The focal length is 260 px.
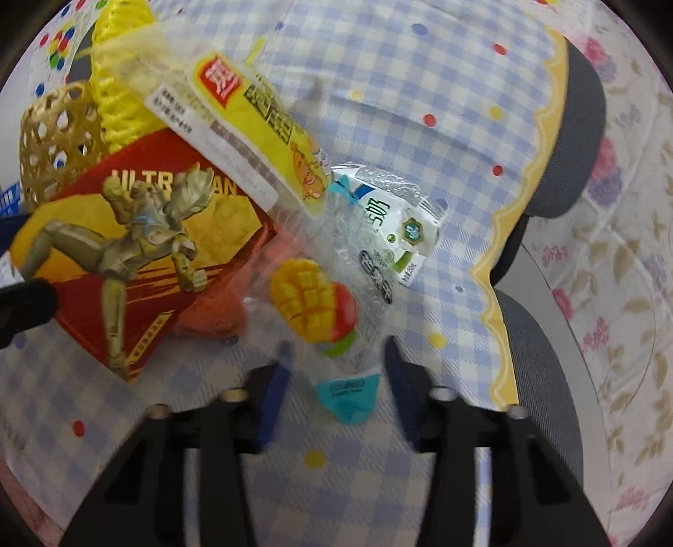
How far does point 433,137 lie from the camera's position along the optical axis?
20.4cm

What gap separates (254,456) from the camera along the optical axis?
0.102 m

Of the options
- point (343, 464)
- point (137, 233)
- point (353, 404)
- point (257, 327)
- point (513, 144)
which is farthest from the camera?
point (513, 144)

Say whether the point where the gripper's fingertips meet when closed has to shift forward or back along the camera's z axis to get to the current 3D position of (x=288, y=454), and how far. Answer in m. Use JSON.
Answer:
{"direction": "back", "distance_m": 0.022}

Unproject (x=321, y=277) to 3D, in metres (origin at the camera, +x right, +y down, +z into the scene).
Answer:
(-0.007, -0.003, 0.130)

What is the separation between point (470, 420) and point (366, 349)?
10.2 cm

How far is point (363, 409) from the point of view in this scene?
131 millimetres

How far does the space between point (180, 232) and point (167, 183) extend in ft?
0.082

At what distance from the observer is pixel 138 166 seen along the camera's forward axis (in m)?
0.081

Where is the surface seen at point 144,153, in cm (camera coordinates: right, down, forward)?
(-8.6, -5.9, 8.2)

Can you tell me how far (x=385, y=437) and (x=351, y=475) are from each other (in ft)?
0.097

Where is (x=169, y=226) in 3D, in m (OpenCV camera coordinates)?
(-0.077, -0.027, 0.101)

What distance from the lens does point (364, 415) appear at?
0.130 meters

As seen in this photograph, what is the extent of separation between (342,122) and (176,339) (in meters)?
0.226

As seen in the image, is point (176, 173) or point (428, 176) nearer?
point (176, 173)

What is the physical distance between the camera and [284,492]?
0.092 m

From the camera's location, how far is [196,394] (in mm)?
115

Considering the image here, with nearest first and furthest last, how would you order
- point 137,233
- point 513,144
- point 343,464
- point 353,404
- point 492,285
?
point 137,233 < point 343,464 < point 353,404 < point 513,144 < point 492,285

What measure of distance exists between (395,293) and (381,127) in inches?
6.12

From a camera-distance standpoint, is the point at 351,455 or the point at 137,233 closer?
the point at 137,233

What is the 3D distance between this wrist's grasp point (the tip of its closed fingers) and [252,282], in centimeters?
6.8

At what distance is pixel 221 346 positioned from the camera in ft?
0.456

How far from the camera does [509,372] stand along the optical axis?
16.6cm

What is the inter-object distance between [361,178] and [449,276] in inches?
5.16

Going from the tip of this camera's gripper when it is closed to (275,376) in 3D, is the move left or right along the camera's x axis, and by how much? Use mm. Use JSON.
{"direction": "left", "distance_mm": 22}

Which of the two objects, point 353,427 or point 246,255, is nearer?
point 353,427

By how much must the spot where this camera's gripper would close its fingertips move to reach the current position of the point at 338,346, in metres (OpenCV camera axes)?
(0.000, -0.003, 0.007)
